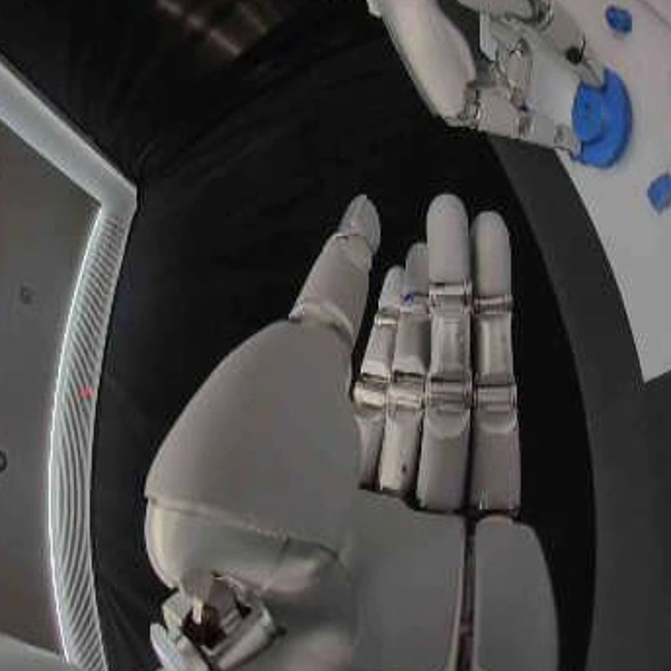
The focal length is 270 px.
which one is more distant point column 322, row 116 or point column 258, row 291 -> point column 322, row 116
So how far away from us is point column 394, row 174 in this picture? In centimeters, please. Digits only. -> 75.0
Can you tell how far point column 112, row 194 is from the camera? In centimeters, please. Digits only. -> 119.0
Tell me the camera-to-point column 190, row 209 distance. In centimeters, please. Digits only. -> 109.9
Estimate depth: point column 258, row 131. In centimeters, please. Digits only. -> 109.0
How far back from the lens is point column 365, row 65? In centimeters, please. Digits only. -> 98.8
